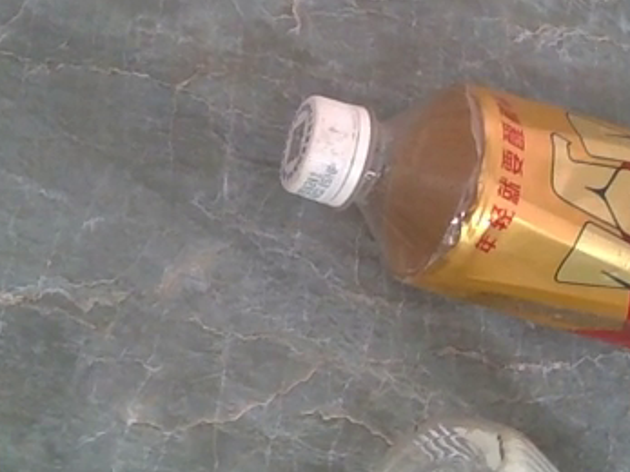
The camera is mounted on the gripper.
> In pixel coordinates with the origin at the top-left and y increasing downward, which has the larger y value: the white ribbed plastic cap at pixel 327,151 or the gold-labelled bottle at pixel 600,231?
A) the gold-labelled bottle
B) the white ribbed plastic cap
A)
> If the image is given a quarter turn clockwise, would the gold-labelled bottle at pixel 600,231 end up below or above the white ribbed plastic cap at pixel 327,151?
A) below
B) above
A)
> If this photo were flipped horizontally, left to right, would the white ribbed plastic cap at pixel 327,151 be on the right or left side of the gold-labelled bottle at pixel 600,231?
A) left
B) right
B)
